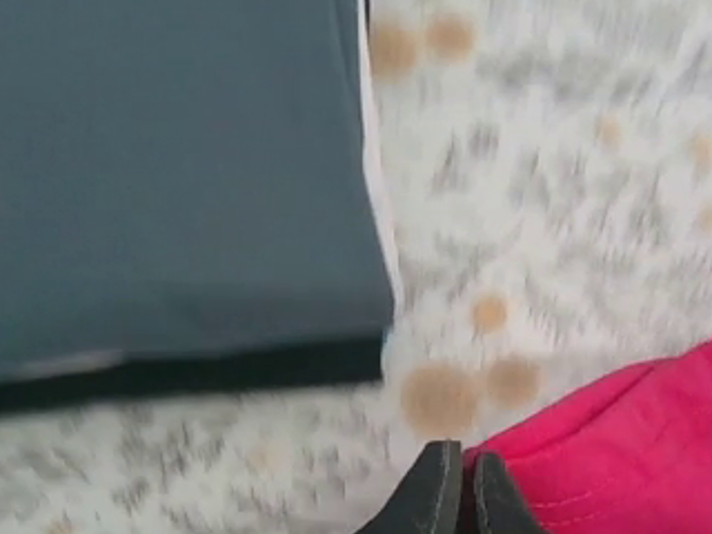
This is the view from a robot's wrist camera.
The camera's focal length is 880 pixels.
[request] Give me the direct distance from the spot at pixel <152, 21> to the spot at pixel <646, 277>. Give it in cm.
[reply] 28.3 cm
[request] Give an estimate of the distance between the spot at pixel <58, 5> and the spot at pixel <530, 90>. Give it in cm.
[reply] 24.9 cm
[request] Which is at less depth: the spot at pixel <530, 90> or the spot at pixel <58, 5>?
[reply] the spot at pixel <58, 5>
[request] I'd like to know the distance between the spot at pixel <141, 448> and the spot at pixel <423, 310>. Give it in cm.
[reply] 15.8 cm
[request] From where this photo was taken, how far away is the spot at pixel <152, 21>? Give it in cm.
[reply] 41.5 cm
[request] The spot at pixel <141, 448> is how far from the camera? Give it in cm.
[reply] 43.5 cm
